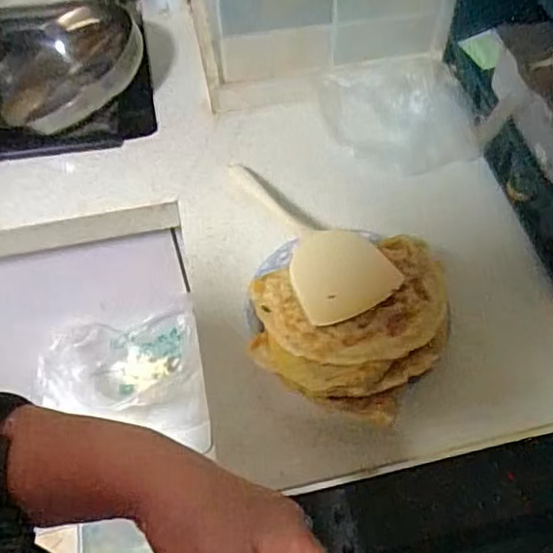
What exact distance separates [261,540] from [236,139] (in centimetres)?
59.1

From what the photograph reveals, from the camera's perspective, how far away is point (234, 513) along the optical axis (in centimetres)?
33.4

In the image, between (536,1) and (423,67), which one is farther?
(423,67)

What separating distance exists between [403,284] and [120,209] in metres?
0.368

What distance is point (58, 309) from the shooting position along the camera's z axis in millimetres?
925

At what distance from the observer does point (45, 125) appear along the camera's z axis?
81.6 centimetres

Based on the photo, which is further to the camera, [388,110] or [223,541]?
[388,110]

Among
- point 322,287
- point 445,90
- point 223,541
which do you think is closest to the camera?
point 223,541

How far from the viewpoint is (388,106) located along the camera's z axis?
2.652 ft

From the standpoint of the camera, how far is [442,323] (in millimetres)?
562

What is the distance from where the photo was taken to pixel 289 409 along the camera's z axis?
0.591 metres

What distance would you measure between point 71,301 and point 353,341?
0.521 m

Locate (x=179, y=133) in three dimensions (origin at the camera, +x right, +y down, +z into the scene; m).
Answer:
(-0.131, -0.195, 0.834)

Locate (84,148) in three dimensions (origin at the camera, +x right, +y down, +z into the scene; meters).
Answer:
(-0.252, -0.169, 0.819)

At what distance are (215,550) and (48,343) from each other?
71.7 centimetres

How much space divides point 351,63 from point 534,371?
48.7 centimetres

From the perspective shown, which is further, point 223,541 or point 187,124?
point 187,124

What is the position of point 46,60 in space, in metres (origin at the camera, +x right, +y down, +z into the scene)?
(-0.342, -0.322, 0.921)

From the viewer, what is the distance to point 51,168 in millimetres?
811

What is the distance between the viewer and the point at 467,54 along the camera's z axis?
2.602 ft

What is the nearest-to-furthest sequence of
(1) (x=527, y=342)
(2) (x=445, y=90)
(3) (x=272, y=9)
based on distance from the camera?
(1) (x=527, y=342)
(2) (x=445, y=90)
(3) (x=272, y=9)

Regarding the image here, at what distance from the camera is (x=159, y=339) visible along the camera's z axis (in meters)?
1.024

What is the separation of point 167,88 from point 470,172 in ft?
1.486
